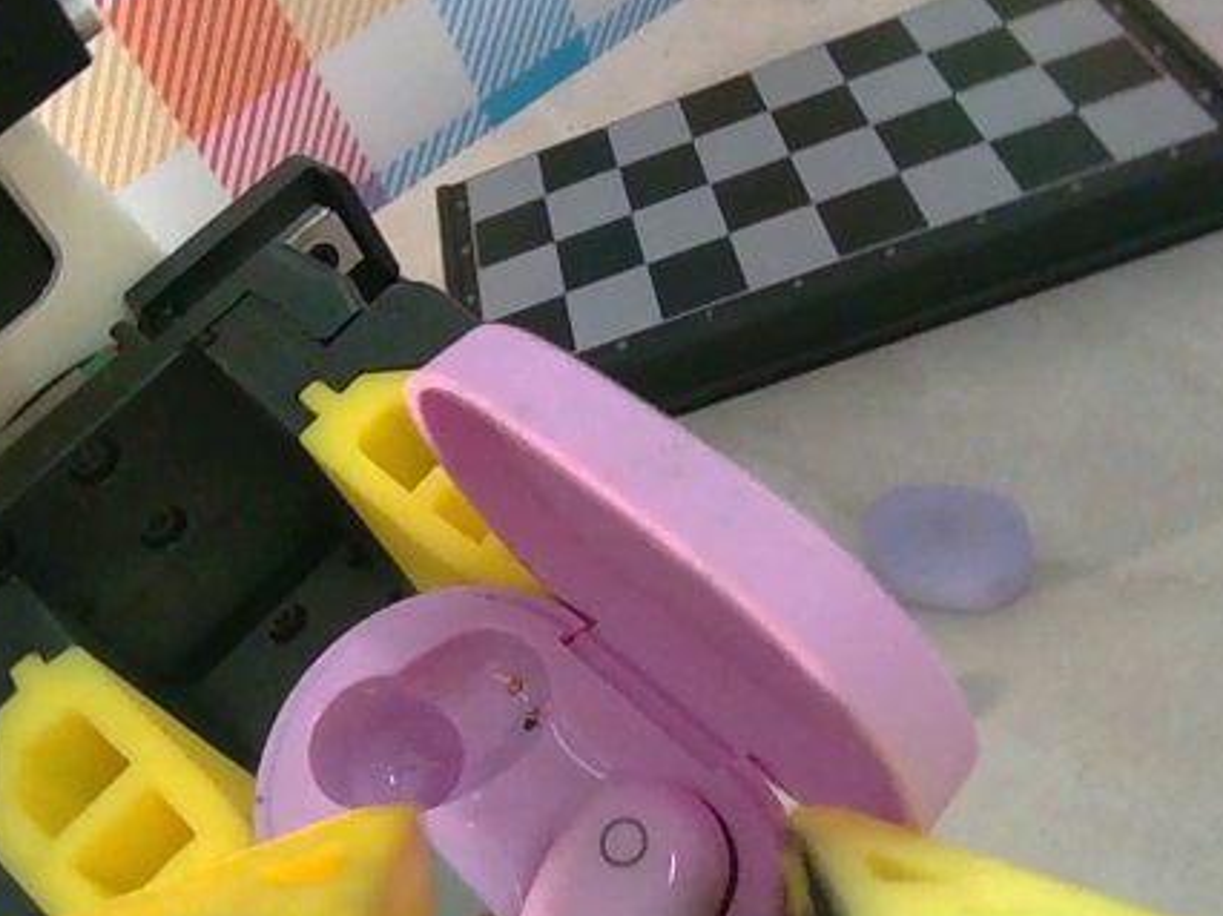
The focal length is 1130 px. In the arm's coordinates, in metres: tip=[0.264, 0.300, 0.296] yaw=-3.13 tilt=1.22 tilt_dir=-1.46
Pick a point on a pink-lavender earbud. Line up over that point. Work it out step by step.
Pink-lavender earbud: at (630, 894)
Where the gripper would land: (609, 872)
Offset right in the image ≈ 0.002 m
Offset up in the image ≈ -0.002 m
Image right, in the arm's axes = (cos(yaw), sin(yaw)) = (cos(-3.13), sin(-3.13)) = (-1.000, -0.012)
Image up, in the arm's axes = (-sin(yaw), cos(yaw)) = (0.012, -1.000)
Move = offset right * image right + offset up * image up = 0.002 * (-1.000, -0.012) + (-0.002) * (0.012, -1.000) = (-0.002, 0.002) m
Goal = tip + move = (0.264, 0.300) + (-0.002, 0.002) = (0.262, 0.302) m
Distance to move = sqrt((-0.002)^2 + 0.002^2) = 0.003 m
Already lined up (within 0.02 m)? 0.003 < 0.02, so yes
